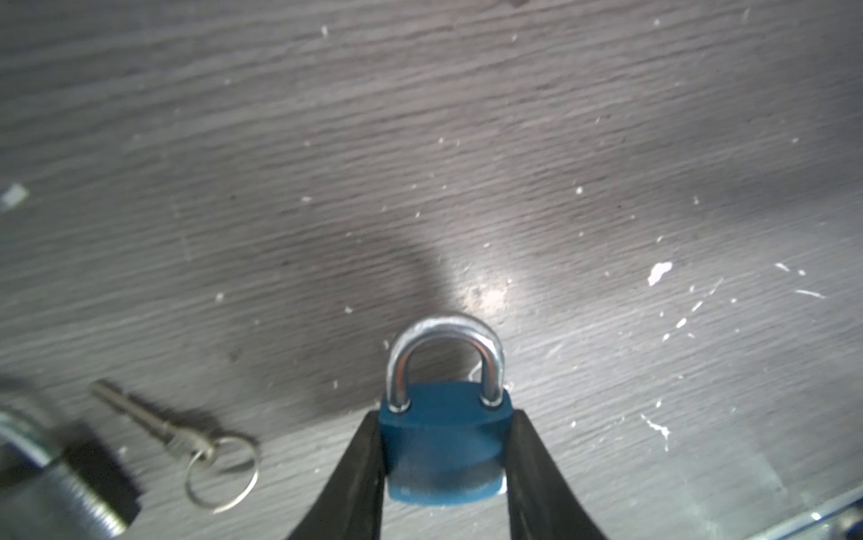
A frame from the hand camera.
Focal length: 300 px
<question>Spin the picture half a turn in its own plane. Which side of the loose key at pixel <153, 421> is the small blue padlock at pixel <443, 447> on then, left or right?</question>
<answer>Left.</answer>
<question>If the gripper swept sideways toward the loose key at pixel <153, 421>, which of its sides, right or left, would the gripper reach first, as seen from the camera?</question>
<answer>Right.</answer>
